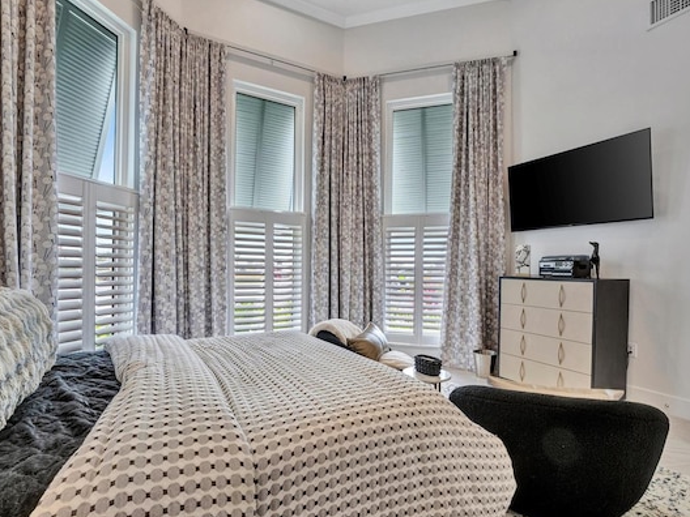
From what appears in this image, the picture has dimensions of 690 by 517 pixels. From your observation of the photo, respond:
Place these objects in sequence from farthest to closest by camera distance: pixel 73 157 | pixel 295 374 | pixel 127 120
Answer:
pixel 127 120 > pixel 73 157 > pixel 295 374

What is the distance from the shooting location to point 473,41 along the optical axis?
13.1 feet

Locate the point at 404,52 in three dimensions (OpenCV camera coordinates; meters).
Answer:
(0.66, -2.33, 4.20)

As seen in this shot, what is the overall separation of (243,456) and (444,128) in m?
4.17

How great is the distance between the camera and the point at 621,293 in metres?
2.98

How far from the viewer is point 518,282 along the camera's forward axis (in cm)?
337

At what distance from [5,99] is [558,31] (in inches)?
172

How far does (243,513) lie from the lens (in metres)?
0.71

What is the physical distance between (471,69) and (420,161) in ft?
3.40

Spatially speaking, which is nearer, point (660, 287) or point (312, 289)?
point (660, 287)

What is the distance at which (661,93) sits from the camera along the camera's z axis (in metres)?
2.89

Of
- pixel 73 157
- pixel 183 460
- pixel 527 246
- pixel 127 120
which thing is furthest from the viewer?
pixel 527 246

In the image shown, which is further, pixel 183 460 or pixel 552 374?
pixel 552 374

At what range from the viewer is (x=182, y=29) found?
126 inches

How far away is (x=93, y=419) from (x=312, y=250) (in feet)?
10.2

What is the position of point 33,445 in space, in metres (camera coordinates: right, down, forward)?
(-0.76, 0.46, 0.83)

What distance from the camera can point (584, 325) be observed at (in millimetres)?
2887

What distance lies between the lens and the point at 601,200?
3.11 m

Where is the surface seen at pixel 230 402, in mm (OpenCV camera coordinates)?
(-328, 412, 1007)

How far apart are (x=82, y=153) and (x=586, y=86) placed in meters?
4.18

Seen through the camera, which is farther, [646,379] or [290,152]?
[290,152]

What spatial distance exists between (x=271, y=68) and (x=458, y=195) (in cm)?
242

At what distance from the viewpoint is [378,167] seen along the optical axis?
4224 mm
